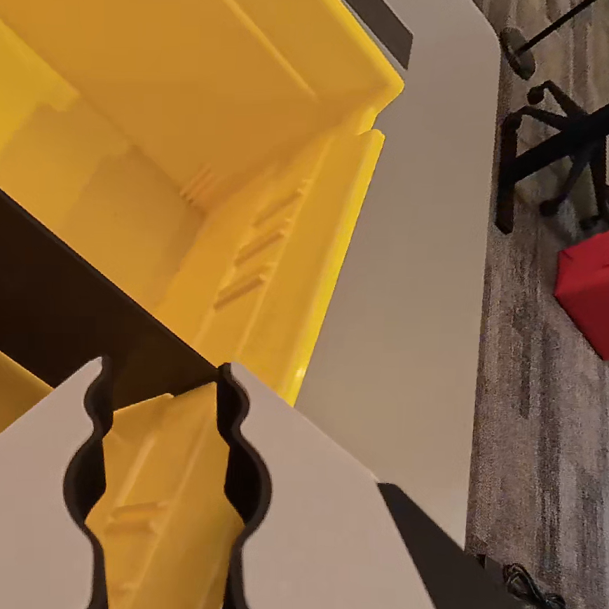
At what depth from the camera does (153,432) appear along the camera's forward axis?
0.167 meters

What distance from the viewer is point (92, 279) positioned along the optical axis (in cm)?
14.6

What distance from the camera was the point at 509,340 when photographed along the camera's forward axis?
7.095 ft

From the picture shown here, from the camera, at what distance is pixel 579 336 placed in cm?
260.0

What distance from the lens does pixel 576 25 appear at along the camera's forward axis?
406.3 centimetres

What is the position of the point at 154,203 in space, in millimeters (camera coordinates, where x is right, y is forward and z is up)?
(-73, 272, 45)

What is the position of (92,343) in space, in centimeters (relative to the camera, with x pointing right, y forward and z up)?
(-6.5, 16.5, -1.2)

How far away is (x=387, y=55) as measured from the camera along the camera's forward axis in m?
0.509

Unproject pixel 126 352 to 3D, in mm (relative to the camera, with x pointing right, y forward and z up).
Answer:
(-54, 164, -15)

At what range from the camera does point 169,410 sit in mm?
170

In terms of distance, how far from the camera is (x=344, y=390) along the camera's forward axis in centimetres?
32.5

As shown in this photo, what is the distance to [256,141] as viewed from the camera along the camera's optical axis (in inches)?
10.56
